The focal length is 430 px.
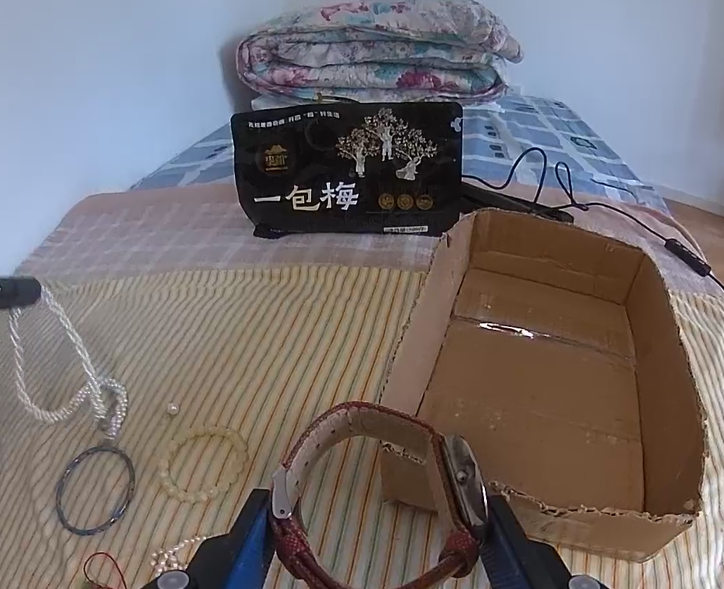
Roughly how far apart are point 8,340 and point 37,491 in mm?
234

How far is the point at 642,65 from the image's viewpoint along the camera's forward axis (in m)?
1.21

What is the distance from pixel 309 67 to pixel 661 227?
3.088ft

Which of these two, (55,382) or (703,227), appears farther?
(703,227)

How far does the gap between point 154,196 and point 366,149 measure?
15.35 inches

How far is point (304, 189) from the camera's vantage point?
0.44 meters

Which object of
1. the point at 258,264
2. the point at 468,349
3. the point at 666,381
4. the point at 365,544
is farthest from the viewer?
the point at 258,264

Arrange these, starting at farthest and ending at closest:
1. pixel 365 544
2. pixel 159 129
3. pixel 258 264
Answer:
pixel 159 129 > pixel 258 264 > pixel 365 544

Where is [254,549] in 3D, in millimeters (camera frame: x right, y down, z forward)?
(-24, 54, 80)

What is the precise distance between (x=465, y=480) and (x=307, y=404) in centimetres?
19.3

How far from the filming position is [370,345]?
1.060 ft

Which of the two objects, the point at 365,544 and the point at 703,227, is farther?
the point at 703,227

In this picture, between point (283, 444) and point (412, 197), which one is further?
point (412, 197)

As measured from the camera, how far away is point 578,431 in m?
0.24

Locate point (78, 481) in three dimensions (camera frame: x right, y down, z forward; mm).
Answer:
(-201, 118, 234)

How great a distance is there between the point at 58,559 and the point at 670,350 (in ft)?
1.41

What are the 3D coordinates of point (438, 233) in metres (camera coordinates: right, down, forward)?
(0.081, -0.066, 0.456)

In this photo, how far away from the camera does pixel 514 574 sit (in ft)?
0.23

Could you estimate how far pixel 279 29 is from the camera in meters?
0.98

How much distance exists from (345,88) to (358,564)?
1143mm

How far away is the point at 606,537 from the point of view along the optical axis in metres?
0.15

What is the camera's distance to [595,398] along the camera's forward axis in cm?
26.2

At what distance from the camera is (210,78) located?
101.8 centimetres
